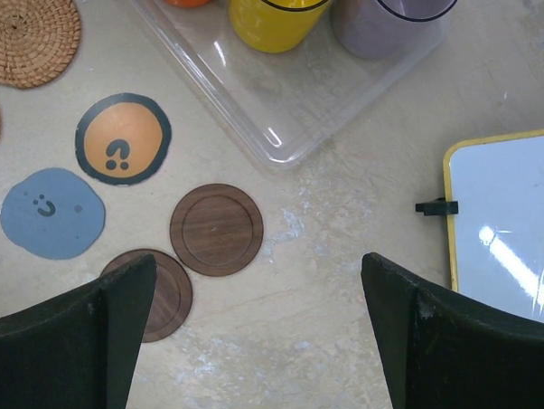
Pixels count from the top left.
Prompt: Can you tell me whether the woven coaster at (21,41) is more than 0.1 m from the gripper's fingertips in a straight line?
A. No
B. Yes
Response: B

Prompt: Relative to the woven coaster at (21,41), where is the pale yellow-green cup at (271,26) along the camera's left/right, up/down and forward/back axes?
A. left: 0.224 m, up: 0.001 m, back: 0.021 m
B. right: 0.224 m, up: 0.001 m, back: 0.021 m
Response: B

